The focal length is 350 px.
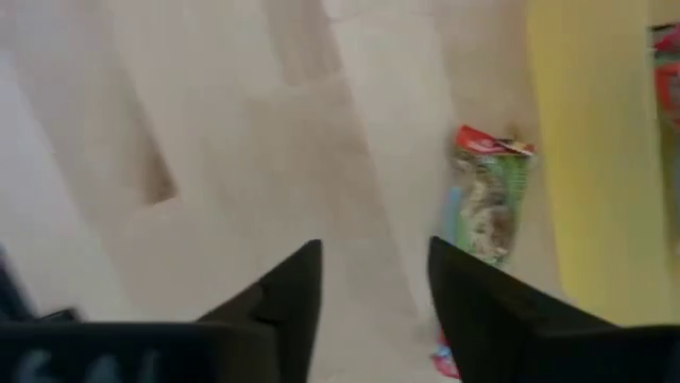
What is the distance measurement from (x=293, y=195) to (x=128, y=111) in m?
0.085

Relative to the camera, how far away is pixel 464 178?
0.169 meters

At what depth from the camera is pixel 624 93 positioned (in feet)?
0.542

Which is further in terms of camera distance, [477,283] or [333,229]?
[333,229]

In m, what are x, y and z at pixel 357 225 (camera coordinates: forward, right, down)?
(0.176, 0.008, 0.016)

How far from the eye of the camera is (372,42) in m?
0.156

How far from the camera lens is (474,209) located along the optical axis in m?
0.168

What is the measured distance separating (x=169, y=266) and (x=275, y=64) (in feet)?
0.372

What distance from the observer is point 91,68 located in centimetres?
15.0

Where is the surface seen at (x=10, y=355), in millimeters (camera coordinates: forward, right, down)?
(33, -33, 16)

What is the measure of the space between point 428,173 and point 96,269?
17.4cm

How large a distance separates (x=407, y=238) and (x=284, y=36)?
11.4 centimetres

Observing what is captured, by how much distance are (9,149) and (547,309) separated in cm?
21.5

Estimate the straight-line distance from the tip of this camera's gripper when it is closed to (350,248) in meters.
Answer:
0.070

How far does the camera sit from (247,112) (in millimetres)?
159

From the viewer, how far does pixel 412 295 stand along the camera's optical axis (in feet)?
0.612

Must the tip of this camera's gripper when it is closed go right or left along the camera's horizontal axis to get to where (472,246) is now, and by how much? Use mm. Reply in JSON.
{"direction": "right", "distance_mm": 54}

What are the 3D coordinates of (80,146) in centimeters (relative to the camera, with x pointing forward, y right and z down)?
(15.7, -12.1, -2.2)

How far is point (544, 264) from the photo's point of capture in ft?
0.584

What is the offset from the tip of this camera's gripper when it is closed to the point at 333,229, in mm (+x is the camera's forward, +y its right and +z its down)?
(66, -15, 0)

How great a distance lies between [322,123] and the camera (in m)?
0.163

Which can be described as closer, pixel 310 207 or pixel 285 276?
pixel 285 276

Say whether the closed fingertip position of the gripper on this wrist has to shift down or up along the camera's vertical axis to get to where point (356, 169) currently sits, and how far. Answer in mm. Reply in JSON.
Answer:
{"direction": "up", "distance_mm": 30}

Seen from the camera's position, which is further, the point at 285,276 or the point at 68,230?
the point at 68,230

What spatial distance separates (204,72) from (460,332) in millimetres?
145
